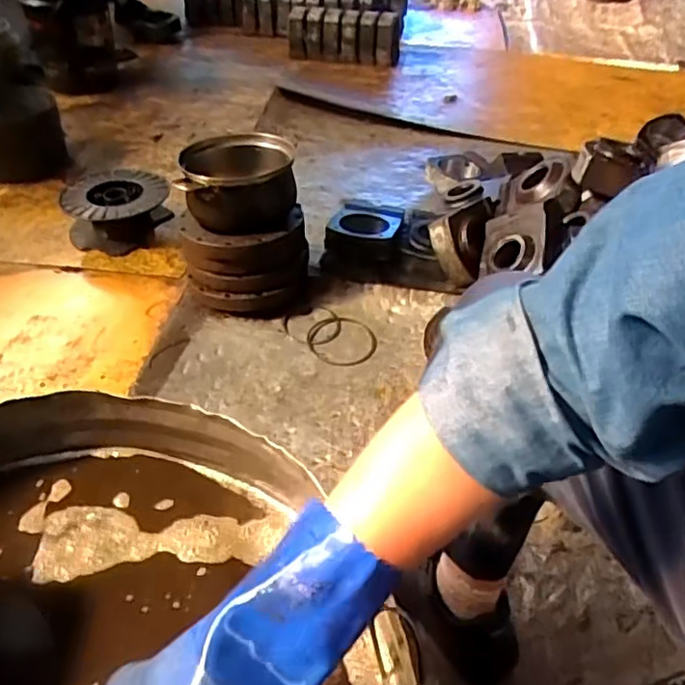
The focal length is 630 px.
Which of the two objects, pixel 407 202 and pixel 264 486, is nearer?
pixel 264 486

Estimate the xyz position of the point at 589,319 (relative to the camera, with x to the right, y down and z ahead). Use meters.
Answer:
(0.115, -0.011, 0.292)

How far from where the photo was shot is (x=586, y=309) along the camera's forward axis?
29.6 cm

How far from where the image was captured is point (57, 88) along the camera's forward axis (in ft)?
7.233

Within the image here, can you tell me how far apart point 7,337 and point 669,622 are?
123.9cm

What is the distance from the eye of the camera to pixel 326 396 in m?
1.105

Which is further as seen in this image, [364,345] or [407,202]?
[407,202]

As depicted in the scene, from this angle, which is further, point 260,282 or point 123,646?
point 260,282

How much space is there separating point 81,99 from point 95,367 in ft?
4.326

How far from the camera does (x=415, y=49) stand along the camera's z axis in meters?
2.287

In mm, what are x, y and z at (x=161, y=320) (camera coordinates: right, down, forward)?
(-370, -44, 1280)

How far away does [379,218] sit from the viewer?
1.365 metres

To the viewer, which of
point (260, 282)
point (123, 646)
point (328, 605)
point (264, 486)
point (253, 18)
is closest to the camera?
point (328, 605)

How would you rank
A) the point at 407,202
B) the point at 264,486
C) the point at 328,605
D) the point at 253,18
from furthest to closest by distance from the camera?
1. the point at 253,18
2. the point at 407,202
3. the point at 264,486
4. the point at 328,605

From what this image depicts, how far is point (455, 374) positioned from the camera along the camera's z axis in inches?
12.96

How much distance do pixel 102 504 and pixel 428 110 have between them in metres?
1.660

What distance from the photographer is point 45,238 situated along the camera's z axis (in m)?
1.471

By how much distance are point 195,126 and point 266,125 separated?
203mm

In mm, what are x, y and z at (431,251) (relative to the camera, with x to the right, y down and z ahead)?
(189, -193, 1327)

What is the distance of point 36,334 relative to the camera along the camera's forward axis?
126.8 centimetres

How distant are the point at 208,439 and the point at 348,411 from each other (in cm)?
49.0

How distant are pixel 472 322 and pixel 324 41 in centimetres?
209.5

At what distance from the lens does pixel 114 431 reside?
25.19 inches
